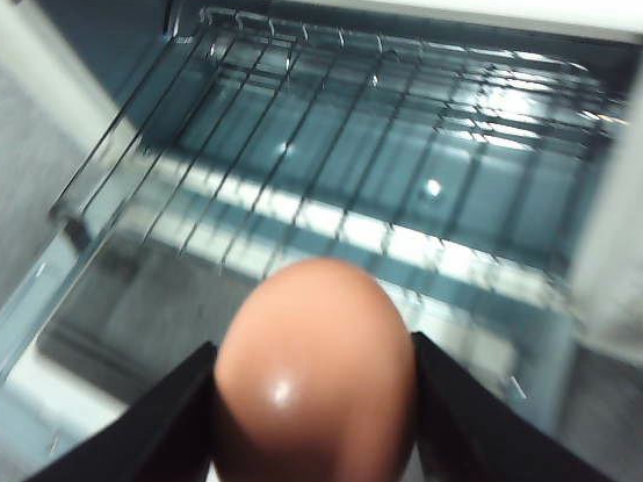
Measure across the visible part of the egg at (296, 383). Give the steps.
Real size ≈ 3.8 cm
Edge pixels: (215, 383), (414, 383)
Size in the image = 414 − 215 = 199 px
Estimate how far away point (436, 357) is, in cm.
10.8
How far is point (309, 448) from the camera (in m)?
0.089
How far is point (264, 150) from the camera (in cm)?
35.3
